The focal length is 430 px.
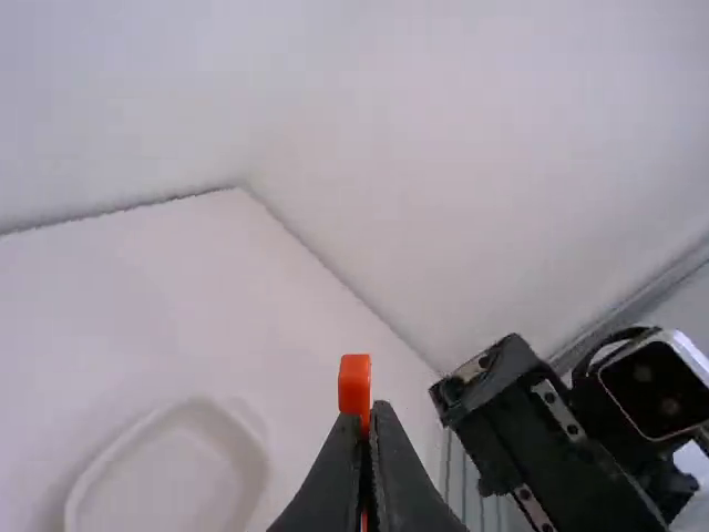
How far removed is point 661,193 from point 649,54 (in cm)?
24.9

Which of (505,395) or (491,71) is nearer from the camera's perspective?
(505,395)

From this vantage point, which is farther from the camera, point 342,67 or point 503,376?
point 342,67

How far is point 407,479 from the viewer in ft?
0.204

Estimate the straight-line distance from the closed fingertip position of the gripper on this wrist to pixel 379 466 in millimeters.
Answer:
28

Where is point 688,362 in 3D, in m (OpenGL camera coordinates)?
(0.152, -0.044, -0.201)

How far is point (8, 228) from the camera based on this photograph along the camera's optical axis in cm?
50.4

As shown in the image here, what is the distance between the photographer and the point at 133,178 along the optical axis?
639mm

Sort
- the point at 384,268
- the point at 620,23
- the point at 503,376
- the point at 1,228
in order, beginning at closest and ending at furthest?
the point at 503,376 < the point at 1,228 < the point at 620,23 < the point at 384,268

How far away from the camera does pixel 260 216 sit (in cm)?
98.6

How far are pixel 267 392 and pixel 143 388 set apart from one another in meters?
0.172

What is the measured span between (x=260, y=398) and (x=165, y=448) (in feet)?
0.528

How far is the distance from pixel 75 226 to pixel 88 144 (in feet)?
0.420

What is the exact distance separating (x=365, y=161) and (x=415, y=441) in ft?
1.863

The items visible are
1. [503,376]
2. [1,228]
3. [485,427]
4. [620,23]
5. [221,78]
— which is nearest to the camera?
[503,376]

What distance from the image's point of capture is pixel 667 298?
2.736 feet

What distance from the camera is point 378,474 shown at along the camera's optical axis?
0.065 metres

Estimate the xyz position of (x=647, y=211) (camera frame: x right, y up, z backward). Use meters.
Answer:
(0.546, 0.114, -0.826)

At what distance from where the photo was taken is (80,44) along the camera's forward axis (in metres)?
0.413

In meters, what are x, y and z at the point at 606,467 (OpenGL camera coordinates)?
(0.124, -0.101, -0.219)

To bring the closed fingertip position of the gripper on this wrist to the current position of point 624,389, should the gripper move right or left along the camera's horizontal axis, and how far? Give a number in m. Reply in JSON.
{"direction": "right", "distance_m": 0.132}

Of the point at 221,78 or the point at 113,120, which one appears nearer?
the point at 113,120

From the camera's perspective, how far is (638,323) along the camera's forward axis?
85.6 centimetres

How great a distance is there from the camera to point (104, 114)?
50.3cm

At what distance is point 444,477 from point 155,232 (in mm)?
629

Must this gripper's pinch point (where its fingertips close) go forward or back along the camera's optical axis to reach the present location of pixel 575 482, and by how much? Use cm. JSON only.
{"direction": "forward", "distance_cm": 13.1}

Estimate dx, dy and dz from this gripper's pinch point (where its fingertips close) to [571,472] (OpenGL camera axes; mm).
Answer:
(109, -73, -133)
